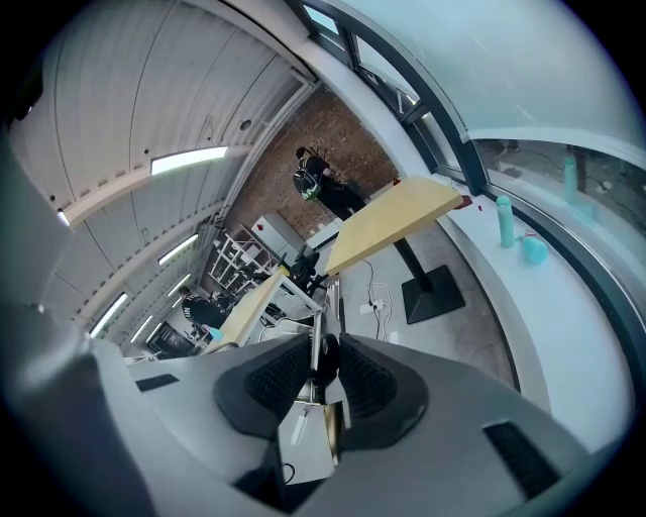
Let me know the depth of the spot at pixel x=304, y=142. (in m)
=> 2.597 m.
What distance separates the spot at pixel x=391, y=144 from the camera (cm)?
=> 143.3 cm.
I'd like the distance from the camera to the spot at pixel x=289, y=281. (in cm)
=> 136.2 cm.
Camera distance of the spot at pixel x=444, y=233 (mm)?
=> 1277 mm.
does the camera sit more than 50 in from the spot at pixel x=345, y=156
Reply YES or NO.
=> YES.
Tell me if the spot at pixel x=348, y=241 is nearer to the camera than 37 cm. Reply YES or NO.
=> NO.
